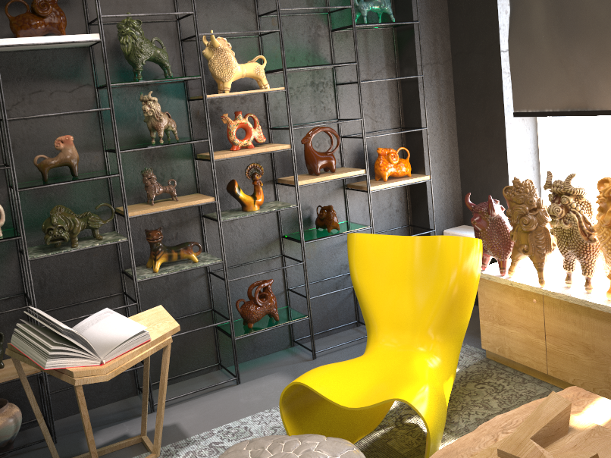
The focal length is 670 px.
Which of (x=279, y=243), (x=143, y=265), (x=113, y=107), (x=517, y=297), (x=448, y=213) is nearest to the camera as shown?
(x=113, y=107)

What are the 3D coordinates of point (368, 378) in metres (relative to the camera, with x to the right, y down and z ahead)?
(0.27, 0.63, 2.92)

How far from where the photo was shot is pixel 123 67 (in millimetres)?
3544

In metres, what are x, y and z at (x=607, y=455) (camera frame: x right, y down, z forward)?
(0.99, 0.74, 2.29)

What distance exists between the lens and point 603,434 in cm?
241

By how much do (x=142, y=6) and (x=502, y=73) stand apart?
7.17 feet

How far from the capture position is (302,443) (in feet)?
8.01

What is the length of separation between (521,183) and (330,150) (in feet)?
4.40

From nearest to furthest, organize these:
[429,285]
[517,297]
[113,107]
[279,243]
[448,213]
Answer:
[429,285] < [113,107] < [517,297] < [279,243] < [448,213]

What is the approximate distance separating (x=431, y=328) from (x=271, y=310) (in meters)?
1.18

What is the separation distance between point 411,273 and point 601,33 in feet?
5.27

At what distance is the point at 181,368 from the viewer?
396cm

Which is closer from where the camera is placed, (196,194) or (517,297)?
(517,297)

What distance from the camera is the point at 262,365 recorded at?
13.4ft

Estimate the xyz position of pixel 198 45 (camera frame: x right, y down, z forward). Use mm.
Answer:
(-562, -968, 3460)

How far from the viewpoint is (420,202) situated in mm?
4552

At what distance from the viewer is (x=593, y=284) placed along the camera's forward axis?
10.8 ft

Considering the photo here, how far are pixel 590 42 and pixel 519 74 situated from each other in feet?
1.75

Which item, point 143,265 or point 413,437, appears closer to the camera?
point 413,437

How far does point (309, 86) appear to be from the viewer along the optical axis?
13.5 feet

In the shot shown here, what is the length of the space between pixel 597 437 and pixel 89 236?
253 cm

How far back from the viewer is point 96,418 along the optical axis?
3.62 meters

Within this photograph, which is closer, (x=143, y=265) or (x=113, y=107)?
(x=113, y=107)
